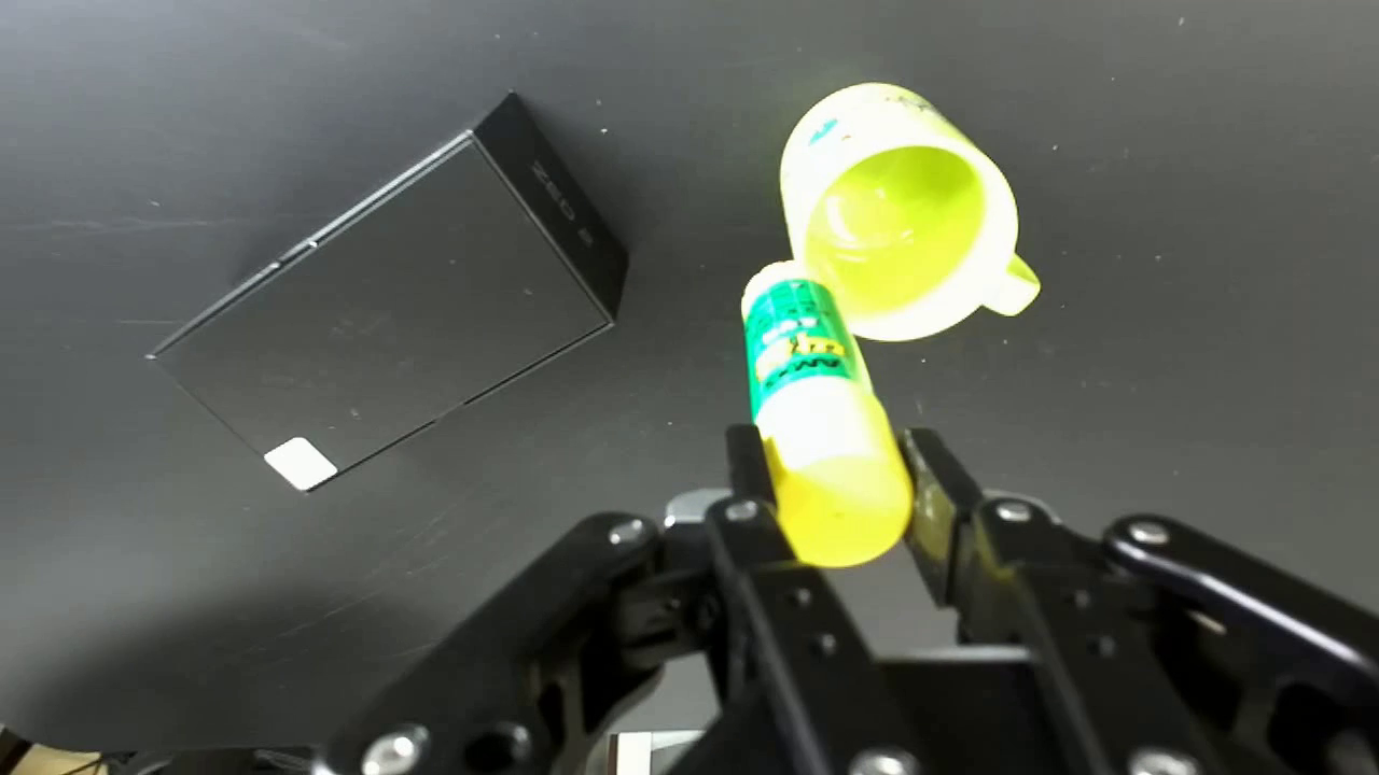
Scanning the photo from its right edge to its left, does the centre come after or before the black box at pixel (399, 301)? -> Before
Sharing only one half of the picture, right or left, which half would mostly leave out the yellow-green mug? -> Left
